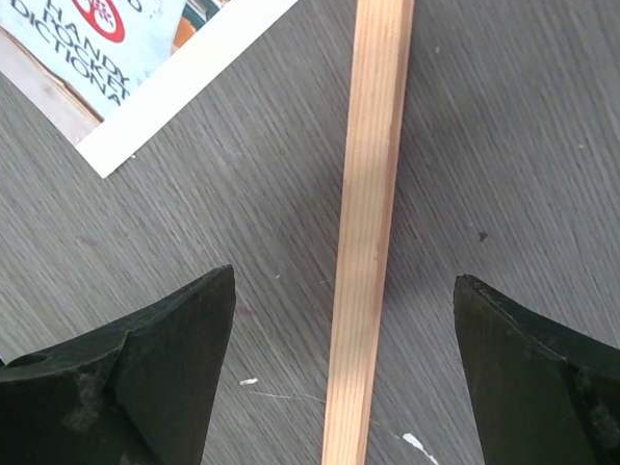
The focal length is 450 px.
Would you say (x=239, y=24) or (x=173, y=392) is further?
(x=239, y=24)

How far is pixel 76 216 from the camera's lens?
0.20m

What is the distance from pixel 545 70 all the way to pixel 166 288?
0.18m

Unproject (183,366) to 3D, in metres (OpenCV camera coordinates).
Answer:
(-0.030, 0.032, 0.109)

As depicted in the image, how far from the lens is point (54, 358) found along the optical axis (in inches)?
3.19

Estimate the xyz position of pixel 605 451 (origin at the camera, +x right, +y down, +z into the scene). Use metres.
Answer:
(0.041, 0.031, 0.059)

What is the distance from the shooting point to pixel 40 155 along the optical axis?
0.625ft

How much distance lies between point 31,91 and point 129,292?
89 millimetres

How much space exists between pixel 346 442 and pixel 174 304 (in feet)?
0.43

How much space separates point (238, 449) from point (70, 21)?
7.83 inches

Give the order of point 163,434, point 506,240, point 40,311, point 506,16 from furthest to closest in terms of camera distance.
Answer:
point 40,311, point 506,240, point 506,16, point 163,434

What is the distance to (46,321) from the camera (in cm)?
21.2

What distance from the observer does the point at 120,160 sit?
18.8 centimetres

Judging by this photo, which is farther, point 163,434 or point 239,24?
point 239,24

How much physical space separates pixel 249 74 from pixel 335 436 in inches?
6.32

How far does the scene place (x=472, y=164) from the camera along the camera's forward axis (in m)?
0.18

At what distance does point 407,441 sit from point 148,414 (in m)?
0.16

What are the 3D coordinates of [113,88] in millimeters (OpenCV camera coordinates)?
(-75, -56, 180)

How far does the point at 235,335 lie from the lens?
0.21m

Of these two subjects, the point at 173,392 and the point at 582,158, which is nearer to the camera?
the point at 173,392

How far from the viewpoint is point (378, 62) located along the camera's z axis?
152 mm

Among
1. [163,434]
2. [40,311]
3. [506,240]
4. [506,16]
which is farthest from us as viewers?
[40,311]

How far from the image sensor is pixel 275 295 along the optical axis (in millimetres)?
199
